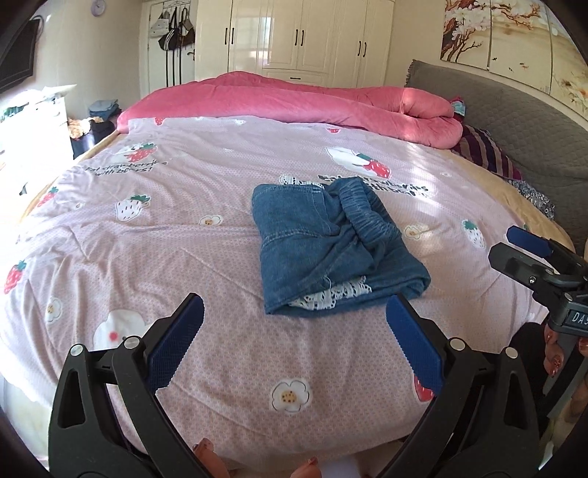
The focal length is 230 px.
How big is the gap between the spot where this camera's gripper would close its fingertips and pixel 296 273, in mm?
53

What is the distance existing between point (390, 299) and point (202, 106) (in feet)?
2.69

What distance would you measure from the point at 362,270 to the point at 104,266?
0.30 meters

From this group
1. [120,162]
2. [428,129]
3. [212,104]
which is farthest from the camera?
[428,129]

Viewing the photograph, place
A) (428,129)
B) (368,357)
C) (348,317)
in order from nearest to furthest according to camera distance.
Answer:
(368,357), (348,317), (428,129)

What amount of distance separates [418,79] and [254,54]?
1.79 meters

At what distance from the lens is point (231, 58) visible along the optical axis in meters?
1.94

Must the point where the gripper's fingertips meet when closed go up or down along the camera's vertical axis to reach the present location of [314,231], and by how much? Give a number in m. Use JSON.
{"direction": "up", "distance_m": 0.038}

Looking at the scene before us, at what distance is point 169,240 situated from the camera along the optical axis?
261 mm

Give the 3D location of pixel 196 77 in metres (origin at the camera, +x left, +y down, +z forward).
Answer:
(1.142, -1.843, 1.993)

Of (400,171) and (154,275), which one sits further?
(400,171)

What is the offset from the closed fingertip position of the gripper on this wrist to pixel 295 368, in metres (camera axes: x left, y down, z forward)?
(-0.002, 0.078, 0.036)

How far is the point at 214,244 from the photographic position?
267mm

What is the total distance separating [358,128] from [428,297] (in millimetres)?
701

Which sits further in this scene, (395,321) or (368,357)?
(368,357)

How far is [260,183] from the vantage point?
0.38 m

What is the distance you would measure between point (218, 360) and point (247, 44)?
2853 mm

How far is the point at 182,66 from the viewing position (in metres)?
2.22

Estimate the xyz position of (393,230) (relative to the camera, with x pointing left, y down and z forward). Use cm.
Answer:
(-12.2, -0.5, 25.8)

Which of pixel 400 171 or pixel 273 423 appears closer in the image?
pixel 273 423

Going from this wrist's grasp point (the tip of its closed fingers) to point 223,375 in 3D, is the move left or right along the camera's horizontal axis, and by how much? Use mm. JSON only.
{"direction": "left", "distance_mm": 58}

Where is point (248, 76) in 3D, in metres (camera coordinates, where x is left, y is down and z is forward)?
(0.317, -1.103, 1.275)

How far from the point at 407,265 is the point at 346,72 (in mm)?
2908

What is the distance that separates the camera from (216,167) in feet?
1.36

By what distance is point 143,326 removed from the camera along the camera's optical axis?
0.559 ft

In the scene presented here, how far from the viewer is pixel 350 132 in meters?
0.66

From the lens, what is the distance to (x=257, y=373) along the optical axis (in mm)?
161
